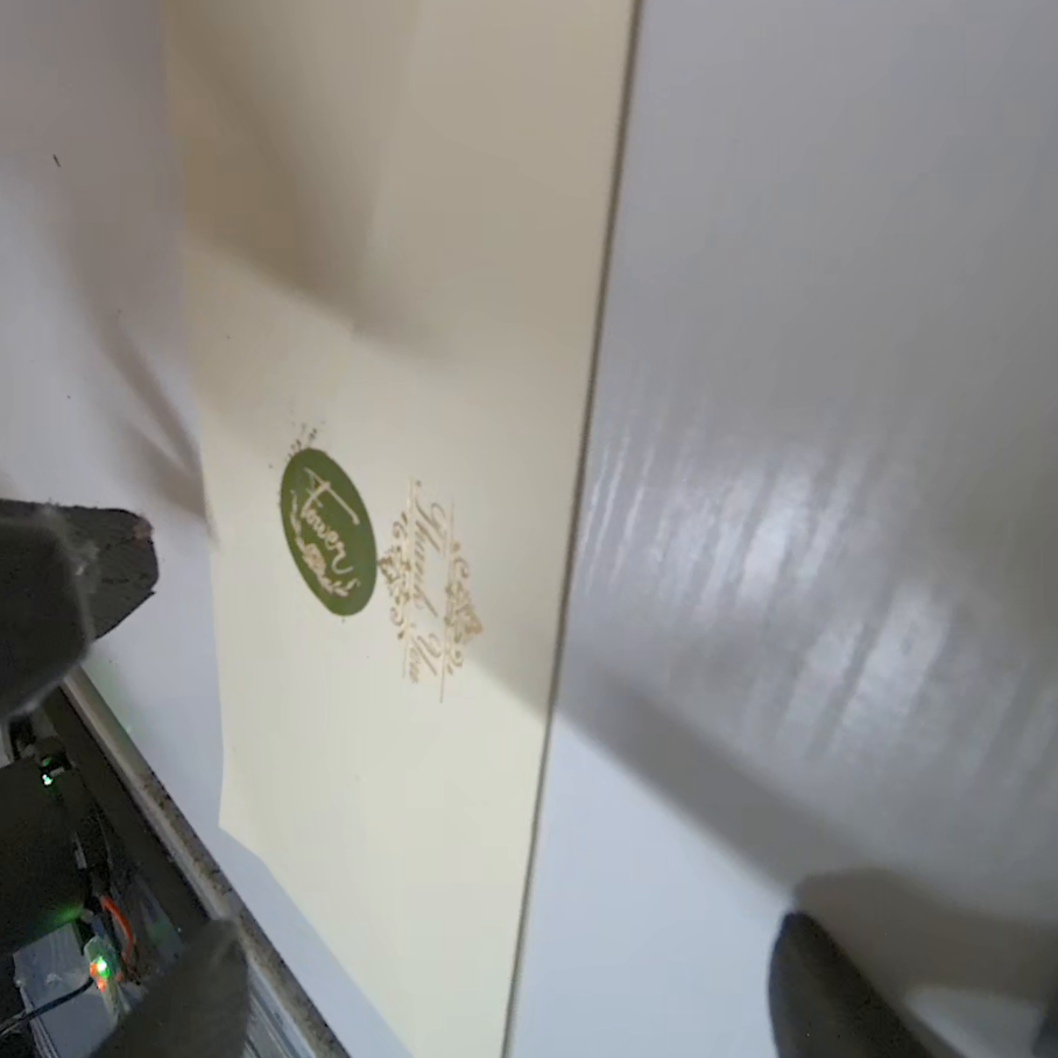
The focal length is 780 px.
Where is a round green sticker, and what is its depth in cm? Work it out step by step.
Location: (322, 510)
Endpoints: (301, 450), (356, 613)
Apparent size = sqrt((356 - 301)^2 + (613 - 450)^2) = 172 px
Physical size: about 3.1 cm
Depth = focal length * physical size / apparent size = 780 * 3.1 / 172 = 14.1 cm
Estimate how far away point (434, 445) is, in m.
0.123
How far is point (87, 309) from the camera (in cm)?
21.3
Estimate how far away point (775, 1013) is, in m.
0.096
